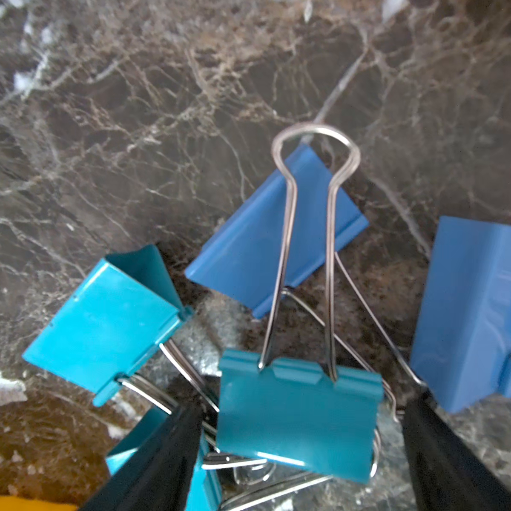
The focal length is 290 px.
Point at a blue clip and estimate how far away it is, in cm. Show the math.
Position in the image: (480, 305)
Opposite edges: (459, 410), (502, 225)
Size in pixels = √((502 − 459)² + (410 − 225)²) = 190 px
Actual size ≈ 5.0 cm
Distance = focal length × actual size / size in pixels = 290 × 5.0 / 190 = 7.6 cm
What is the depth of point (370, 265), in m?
0.101
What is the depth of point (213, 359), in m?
0.117
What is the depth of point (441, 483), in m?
0.072
